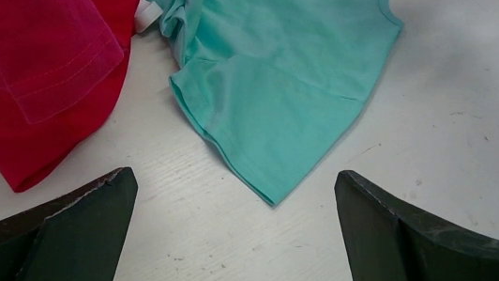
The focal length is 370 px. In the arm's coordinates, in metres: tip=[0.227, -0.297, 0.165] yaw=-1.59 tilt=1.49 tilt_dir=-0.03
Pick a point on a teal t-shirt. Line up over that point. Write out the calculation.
Teal t-shirt: at (279, 26)
Going straight down, the gripper lands at: (211, 273)
Gap right in the image ~ 0.057 m
Gap up in the image ~ 0.257 m
Image right, in the arm's axes = (cos(yaw), sin(yaw)) = (cos(-1.59), sin(-1.59)) = (-0.019, -1.000)
Image up, in the arm's axes = (-sin(yaw), cos(yaw)) = (1.000, -0.019)
Move = gap right * image right + gap up * image up = 0.057 * (-0.019, -1.000) + 0.257 * (1.000, -0.019) = (0.256, -0.062) m
New position = tip + move = (0.227, -0.297) + (0.256, -0.062) = (0.483, -0.359) m
Length of the move = sqrt(0.256**2 + (-0.062)**2) = 0.263 m
Already lined up (within 0.02 m)? 0.263 >= 0.02, so no
